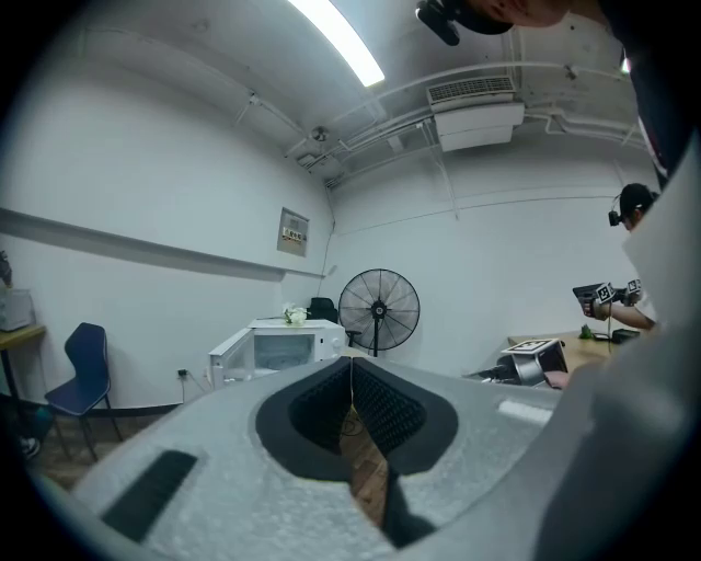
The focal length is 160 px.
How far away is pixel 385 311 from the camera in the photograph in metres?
1.554

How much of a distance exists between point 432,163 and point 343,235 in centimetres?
162.4

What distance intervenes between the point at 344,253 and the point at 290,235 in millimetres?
813

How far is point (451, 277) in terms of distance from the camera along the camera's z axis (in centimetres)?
162.0

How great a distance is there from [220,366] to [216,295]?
1416mm

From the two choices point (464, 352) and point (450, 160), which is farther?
point (450, 160)

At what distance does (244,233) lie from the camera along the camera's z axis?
1463 mm

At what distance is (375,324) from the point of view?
1.617m

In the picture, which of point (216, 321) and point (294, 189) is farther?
point (294, 189)

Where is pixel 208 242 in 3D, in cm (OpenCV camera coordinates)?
(-125.1, -30.6, 117.3)

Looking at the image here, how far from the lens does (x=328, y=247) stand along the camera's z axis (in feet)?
8.343

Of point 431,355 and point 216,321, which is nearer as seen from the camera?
point 216,321

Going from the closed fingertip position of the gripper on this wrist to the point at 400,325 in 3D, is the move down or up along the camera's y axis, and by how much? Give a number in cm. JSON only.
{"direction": "down", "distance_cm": 40.9}

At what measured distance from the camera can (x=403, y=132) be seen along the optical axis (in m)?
1.576

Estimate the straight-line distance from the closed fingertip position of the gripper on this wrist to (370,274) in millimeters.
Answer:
1496

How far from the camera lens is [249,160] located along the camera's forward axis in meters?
1.437

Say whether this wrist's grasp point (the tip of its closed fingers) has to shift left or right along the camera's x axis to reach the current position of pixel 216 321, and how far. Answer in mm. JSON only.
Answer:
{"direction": "left", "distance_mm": 1294}

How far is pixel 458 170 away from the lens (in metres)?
1.658

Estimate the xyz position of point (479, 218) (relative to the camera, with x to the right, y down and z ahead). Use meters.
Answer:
(1.423, -0.657, 1.514)

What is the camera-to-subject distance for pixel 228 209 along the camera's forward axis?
1.311 m

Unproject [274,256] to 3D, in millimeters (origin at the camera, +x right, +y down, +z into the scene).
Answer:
(-865, -232, 1757)

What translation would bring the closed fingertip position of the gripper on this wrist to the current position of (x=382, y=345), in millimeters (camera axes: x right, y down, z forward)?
(305, 625, 1447)

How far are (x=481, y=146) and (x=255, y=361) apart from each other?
3193mm

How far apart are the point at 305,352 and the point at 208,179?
172.6 centimetres

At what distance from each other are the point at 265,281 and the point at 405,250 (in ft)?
5.567
